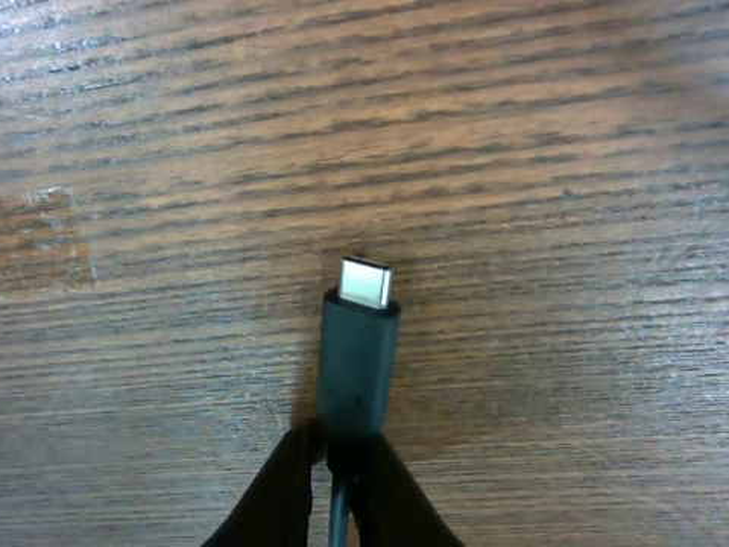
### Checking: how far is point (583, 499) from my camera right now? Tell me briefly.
About 9.9 cm.

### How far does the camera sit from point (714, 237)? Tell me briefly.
Around 7.5 cm.

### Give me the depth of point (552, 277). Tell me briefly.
Somewhere near 7.9 cm.

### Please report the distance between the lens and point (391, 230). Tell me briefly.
7.6 cm.

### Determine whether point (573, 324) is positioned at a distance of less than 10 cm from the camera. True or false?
true

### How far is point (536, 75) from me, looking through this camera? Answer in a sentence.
The camera is 6.6 cm from point (536, 75).

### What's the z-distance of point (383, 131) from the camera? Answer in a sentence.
Its depth is about 7.0 cm.

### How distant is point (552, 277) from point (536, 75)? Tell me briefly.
Somewhere around 3.0 cm.

